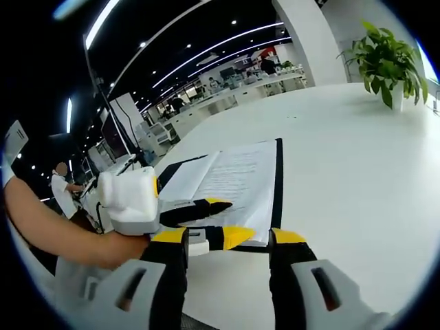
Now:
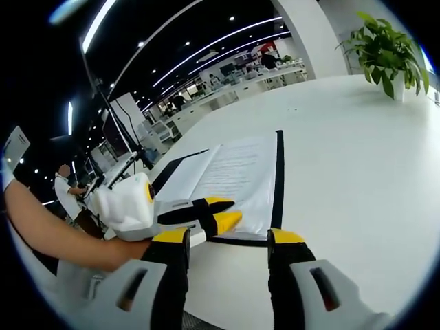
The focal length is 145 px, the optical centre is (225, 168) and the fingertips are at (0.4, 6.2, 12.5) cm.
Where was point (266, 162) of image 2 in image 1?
[266, 170]
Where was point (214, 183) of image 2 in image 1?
[214, 189]
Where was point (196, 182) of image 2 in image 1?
[196, 187]
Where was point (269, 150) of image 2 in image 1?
[269, 158]
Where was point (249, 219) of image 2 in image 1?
[250, 225]
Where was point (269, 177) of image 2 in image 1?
[269, 184]
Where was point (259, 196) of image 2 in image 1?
[259, 203]
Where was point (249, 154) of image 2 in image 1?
[248, 161]
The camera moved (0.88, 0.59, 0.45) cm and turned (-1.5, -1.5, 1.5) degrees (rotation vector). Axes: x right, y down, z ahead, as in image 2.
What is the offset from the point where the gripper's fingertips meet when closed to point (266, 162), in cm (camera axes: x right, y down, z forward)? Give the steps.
Same point in image 1: (266, 170)
Lens distortion: small
Corrected for the turn = (266, 170) rotated by (1.5, 1.5, -1.5) degrees = (270, 165)
Disparity in x = 270 − 266 = 4 px, too small to triangulate
Depth by eye ≈ 29.5 cm
Right of the camera ≈ 8.5 cm
Down from the camera ≈ -1.2 cm
Offset = (right, down, depth) − fingertips = (8.5, -1.2, 29.5) − (0.4, 6.2, 12.5) = (8.1, -7.4, 17.0) cm
Is that point where the fingertips would close? no
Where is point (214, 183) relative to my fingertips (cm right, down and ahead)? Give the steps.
Same point in image 1: (214, 189)
Lens distortion: small
Corrected for the turn = (214, 189) rotated by (1.5, 1.5, -1.5) degrees = (218, 185)
Disparity in x = 218 − 214 = 4 px, too small to triangulate
Depth by eye ≈ 31.7 cm
Right of the camera = (x − centre x) × depth ÷ focal length = (214 − 225) × 31.7 ÷ 145 = -2.4 cm
Down from the camera = (y − centre y) × depth ÷ focal length = (183 − 168) × 31.7 ÷ 145 = 3.3 cm
Offset = (right, down, depth) − fingertips = (-2.4, 3.3, 31.7) − (0.4, 6.2, 12.5) = (-2.8, -2.9, 19.2) cm
Is that point where the fingertips would close? no
